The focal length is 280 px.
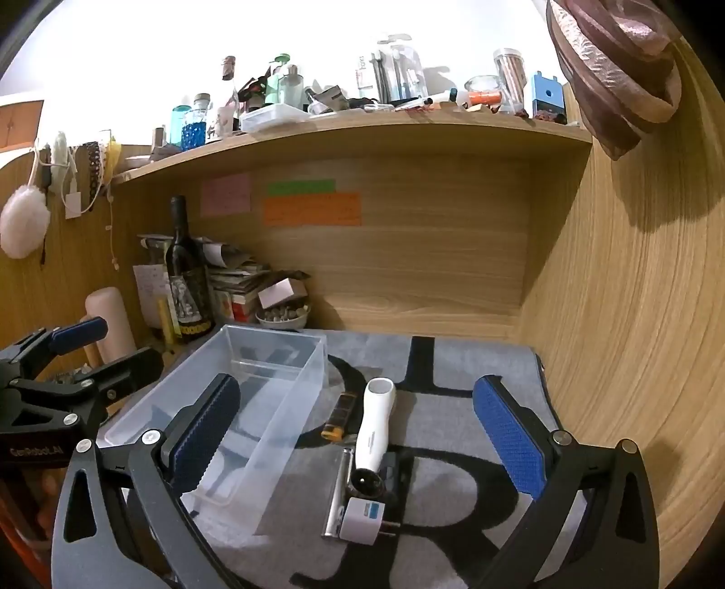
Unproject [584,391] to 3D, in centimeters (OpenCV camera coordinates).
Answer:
(25.8, 10.2, 22.4)

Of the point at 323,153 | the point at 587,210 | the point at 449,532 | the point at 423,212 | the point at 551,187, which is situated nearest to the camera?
the point at 449,532

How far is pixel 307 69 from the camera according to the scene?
15.34 inches

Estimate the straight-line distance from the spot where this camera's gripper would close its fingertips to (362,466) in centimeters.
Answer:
16.5

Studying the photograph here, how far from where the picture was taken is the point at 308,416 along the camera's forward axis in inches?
12.89

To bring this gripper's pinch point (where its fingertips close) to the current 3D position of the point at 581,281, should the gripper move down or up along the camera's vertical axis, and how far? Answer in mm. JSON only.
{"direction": "up", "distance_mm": 59}

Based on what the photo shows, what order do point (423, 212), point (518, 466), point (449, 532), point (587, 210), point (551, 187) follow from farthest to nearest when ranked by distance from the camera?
point (423, 212) > point (551, 187) > point (587, 210) > point (449, 532) > point (518, 466)

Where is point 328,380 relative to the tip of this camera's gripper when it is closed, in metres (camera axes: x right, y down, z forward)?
(-0.040, 0.079, 0.263)

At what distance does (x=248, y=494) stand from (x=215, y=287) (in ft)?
1.321

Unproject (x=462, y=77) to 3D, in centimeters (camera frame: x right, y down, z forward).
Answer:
(20.2, -42.1, 37.5)

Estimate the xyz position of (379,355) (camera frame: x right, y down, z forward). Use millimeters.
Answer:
(39, 90, 451)

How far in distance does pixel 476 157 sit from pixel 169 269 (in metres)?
0.568

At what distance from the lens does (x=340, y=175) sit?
0.482m

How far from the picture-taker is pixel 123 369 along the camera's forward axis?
9.5 cm

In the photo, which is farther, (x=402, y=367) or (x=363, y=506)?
(x=402, y=367)

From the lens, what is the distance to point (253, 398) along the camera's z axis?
0.352 m

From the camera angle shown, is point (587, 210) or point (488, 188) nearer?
point (587, 210)

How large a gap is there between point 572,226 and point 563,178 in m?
0.072

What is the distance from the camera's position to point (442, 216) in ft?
1.533

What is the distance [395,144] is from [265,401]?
0.398m

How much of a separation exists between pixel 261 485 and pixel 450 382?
29.1 centimetres

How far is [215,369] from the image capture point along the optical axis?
362 mm

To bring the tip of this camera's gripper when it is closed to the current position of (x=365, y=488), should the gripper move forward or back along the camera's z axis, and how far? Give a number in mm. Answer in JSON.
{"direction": "forward", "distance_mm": 73}

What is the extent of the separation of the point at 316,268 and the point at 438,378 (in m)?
0.318

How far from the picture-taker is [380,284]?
53.9 cm

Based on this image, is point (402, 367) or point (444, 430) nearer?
point (444, 430)

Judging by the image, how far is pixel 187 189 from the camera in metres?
0.555
